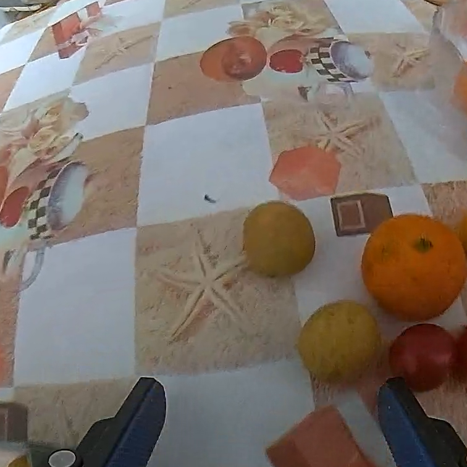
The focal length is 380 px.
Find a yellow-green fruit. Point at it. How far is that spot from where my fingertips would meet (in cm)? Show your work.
Where the fingertips would meet: at (270, 383), depth: about 13.1 cm
Yellow-green fruit: at (279, 239), depth: about 12.8 cm
Forward = object depth - fingertip depth = 12.8 - 13.1 = -0.3 cm
Right of the fingertips: about 0.3 cm
Down from the fingertips: about -5.0 cm
Straight-line distance = sqrt(forward^2 + right^2 + down^2) = sqrt((-0.3)^2 + 0.3^2 + (-5.0)^2) = 5.0 cm
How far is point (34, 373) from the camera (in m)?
0.135
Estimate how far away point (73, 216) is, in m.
0.165
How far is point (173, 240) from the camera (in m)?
0.155
